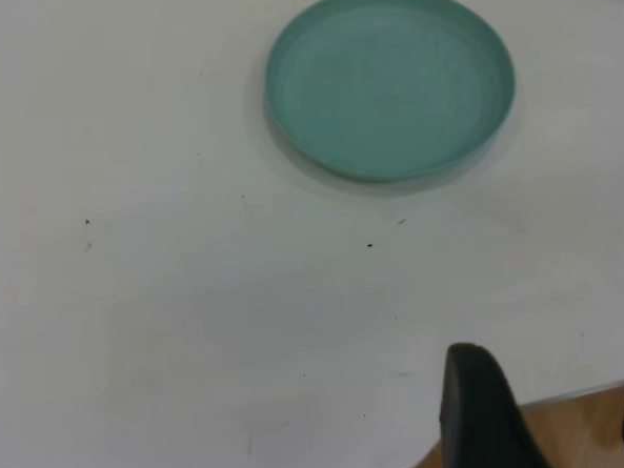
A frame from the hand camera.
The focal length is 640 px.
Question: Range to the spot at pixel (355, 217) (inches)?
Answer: 19.0 inches

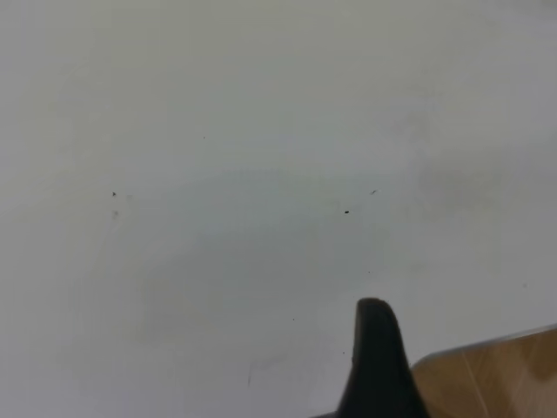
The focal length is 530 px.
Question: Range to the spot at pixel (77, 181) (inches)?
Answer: 19.6 inches

